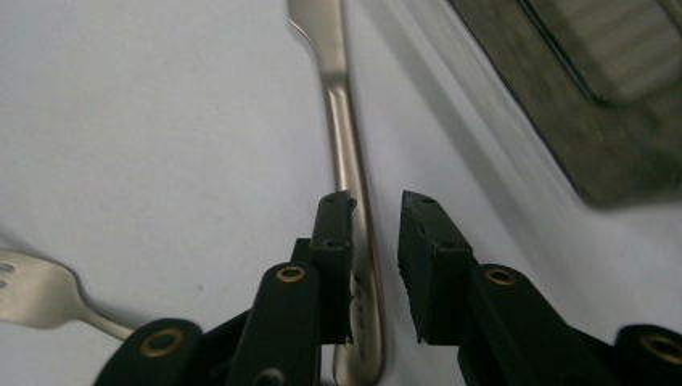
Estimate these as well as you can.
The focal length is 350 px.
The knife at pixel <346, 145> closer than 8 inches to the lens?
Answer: Yes.
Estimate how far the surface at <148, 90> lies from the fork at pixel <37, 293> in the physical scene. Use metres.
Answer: About 0.084 metres.
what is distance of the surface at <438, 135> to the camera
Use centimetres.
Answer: The surface at <438, 135> sits about 13.1 centimetres away.
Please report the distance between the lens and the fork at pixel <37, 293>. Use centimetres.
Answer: I'd estimate 12.5 centimetres.
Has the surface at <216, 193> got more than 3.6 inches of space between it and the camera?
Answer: Yes.
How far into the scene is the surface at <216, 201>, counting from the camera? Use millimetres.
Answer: The surface at <216, 201> sits about 130 millimetres away.
